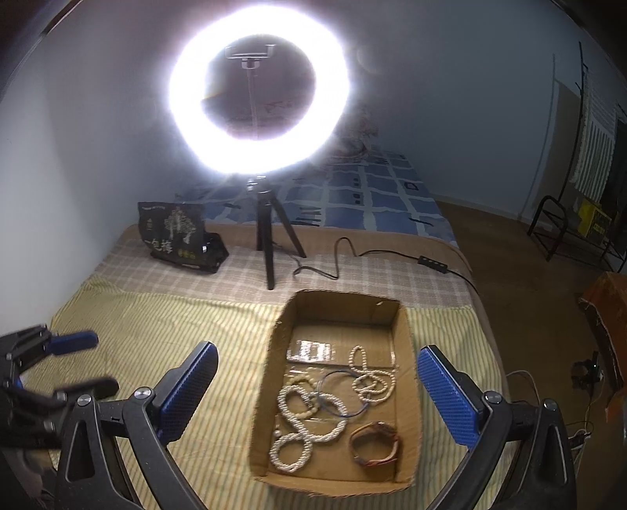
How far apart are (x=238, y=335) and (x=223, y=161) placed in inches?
11.04

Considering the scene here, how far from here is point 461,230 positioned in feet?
4.217

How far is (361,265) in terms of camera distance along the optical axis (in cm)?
49.2

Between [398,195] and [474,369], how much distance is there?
0.688 metres

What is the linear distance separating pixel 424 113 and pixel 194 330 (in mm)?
1671

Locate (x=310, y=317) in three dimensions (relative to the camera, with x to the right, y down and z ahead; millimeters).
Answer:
(-8, 72, 379)

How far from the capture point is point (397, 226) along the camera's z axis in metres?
0.642

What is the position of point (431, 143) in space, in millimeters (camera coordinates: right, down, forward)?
(783, -875, 1326)

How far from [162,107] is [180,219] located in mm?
609

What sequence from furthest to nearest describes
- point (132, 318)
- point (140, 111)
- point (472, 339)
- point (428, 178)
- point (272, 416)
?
point (428, 178) → point (140, 111) → point (132, 318) → point (472, 339) → point (272, 416)

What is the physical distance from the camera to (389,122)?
1289 millimetres

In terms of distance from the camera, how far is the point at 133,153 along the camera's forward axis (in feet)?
1.806

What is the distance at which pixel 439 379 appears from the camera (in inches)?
3.31

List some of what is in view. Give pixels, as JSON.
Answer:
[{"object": "ring light", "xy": [259, 90]}]

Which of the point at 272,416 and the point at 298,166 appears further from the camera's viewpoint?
the point at 298,166

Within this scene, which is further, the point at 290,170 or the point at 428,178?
the point at 428,178

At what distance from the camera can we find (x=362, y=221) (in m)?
0.660

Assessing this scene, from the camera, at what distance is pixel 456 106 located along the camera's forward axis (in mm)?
1097
